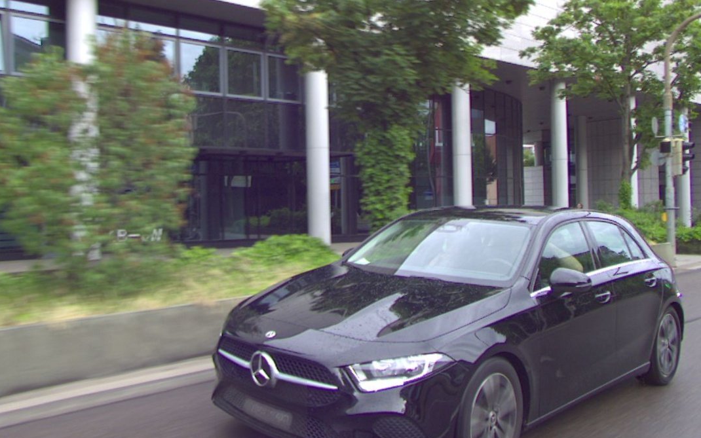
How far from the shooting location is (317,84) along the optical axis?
19.4 metres

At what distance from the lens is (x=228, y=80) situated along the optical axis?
2134cm

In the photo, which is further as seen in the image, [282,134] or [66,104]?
[282,134]

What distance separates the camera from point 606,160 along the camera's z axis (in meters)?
48.9

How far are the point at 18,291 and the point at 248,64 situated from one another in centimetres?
1545

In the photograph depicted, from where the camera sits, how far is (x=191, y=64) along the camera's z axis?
66.3 ft

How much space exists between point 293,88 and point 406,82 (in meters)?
11.1

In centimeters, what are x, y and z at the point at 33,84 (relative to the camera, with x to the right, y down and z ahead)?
(-384, -157, 743)

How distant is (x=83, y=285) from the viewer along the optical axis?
709cm

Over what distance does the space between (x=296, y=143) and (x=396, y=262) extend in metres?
15.2

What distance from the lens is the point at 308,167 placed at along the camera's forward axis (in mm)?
19540

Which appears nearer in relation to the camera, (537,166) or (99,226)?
(99,226)

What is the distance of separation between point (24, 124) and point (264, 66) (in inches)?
491

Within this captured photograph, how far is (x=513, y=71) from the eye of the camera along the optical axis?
2868 cm

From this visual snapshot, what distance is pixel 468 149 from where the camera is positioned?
24872mm

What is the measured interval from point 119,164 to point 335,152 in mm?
16077

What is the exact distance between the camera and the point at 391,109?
12457mm

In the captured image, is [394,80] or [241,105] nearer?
[394,80]

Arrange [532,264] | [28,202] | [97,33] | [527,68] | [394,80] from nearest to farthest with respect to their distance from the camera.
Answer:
[532,264]
[28,202]
[97,33]
[394,80]
[527,68]

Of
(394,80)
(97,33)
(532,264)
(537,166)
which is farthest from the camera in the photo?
(537,166)

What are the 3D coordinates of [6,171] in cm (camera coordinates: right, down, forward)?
(-363, -48, 646)

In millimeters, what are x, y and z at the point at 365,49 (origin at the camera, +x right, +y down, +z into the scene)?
(276, -3013, 12031)

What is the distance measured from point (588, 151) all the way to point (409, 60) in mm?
36453
